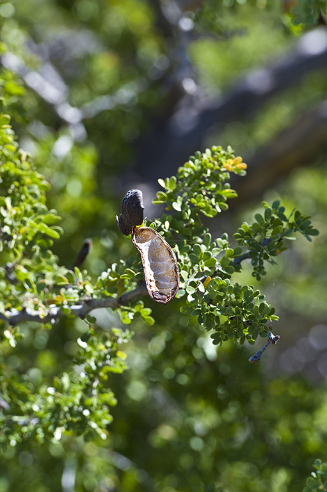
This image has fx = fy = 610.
Prompt: wondering how long the hanging pod near (150, 250) is
No need to be exact. Spell it out.
Response: five centimetres

Prompt: how wide would u say the black seed pod near (130, 212) is
No need to be exact. Spell it out.
Response: one centimetre

Prompt: Give the depth of the black seed pod near (130, 212) relative to the camera. No need to be exact. Spell it out.
Response: twenty-five centimetres

